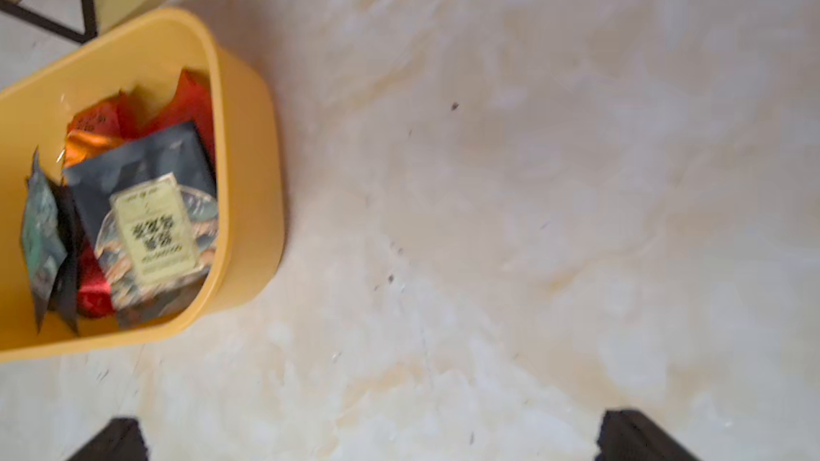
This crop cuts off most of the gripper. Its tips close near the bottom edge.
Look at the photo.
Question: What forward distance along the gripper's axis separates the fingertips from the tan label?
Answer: ~17.2 cm

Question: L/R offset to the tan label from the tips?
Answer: 12.3 cm left

